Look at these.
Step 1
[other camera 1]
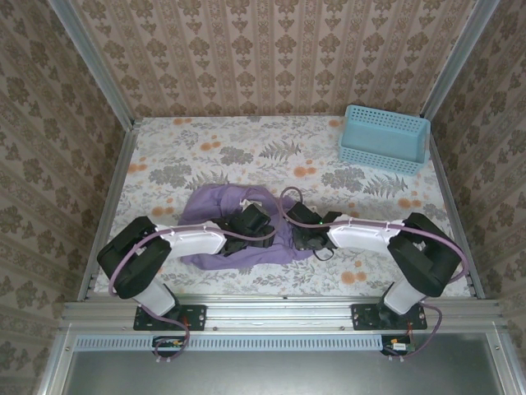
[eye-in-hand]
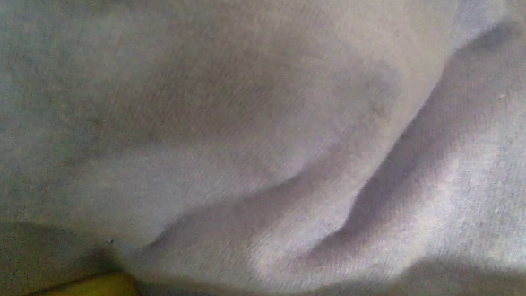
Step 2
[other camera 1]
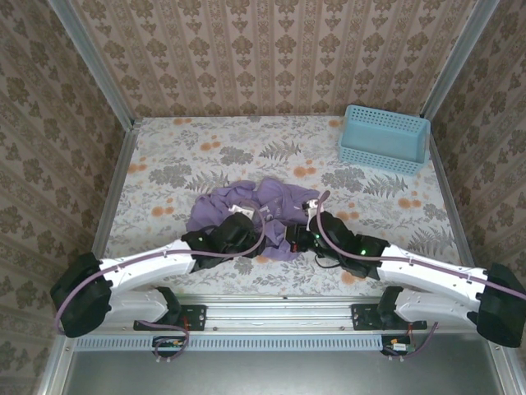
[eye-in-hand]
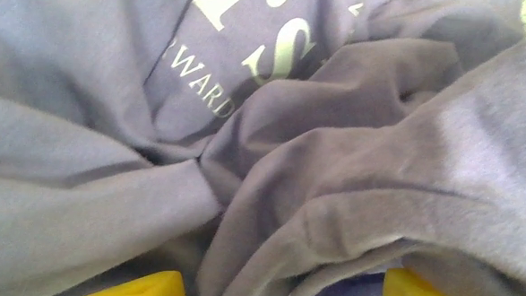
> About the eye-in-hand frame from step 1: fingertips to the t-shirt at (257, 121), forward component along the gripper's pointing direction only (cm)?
2.2 cm
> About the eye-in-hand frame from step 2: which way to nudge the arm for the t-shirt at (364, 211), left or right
Right
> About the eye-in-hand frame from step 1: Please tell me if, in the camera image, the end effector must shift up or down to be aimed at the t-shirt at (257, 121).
Up
